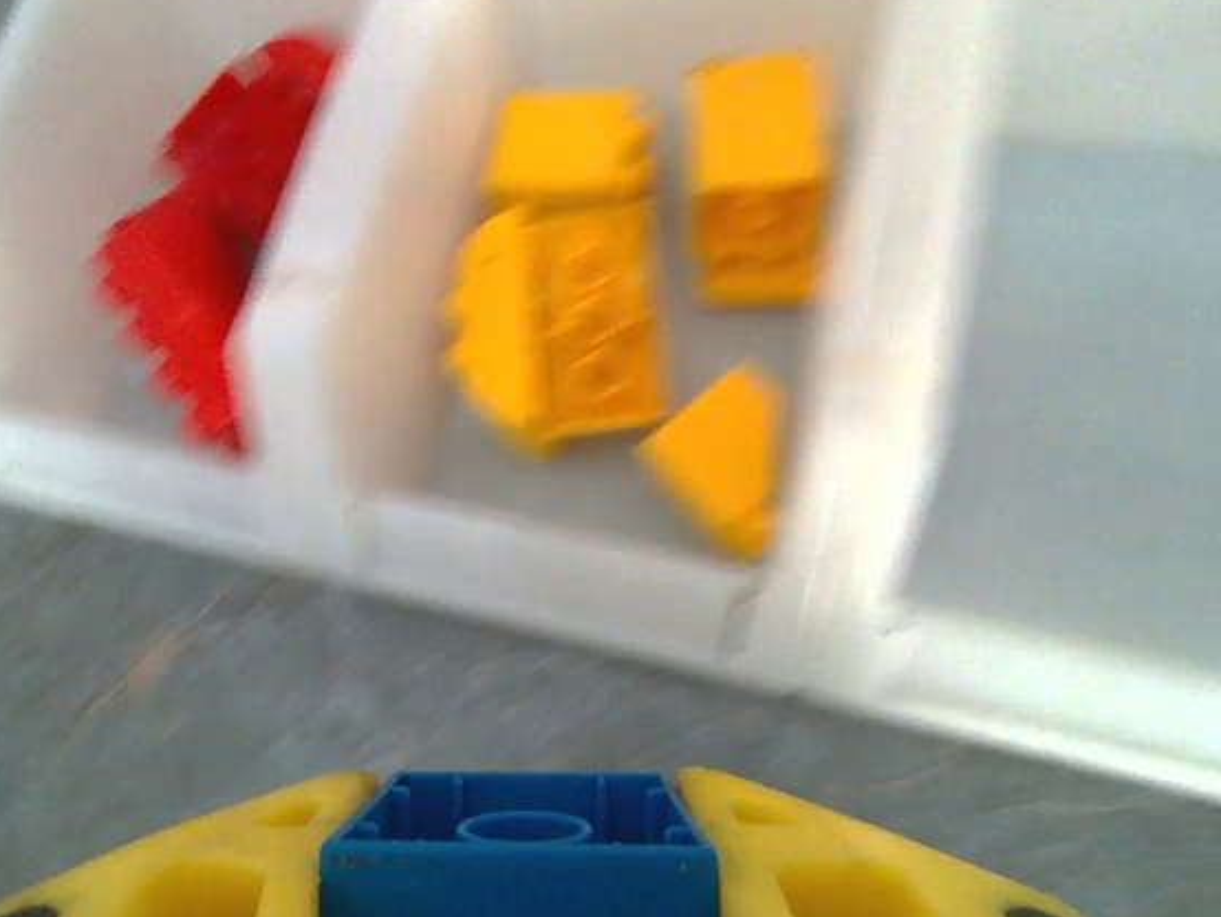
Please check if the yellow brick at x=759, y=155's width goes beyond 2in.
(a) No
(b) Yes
(a) No

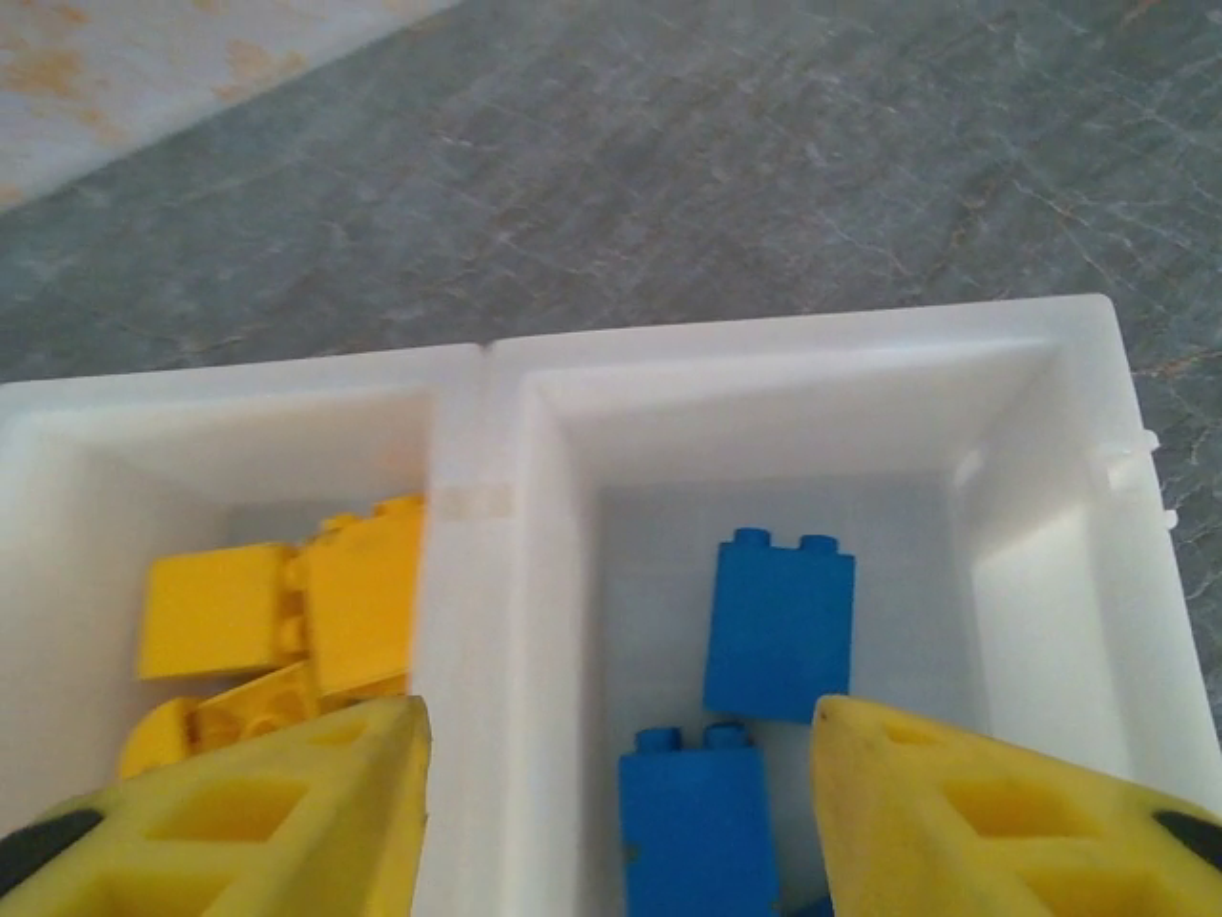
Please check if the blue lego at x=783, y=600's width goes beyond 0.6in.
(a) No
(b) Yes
(b) Yes

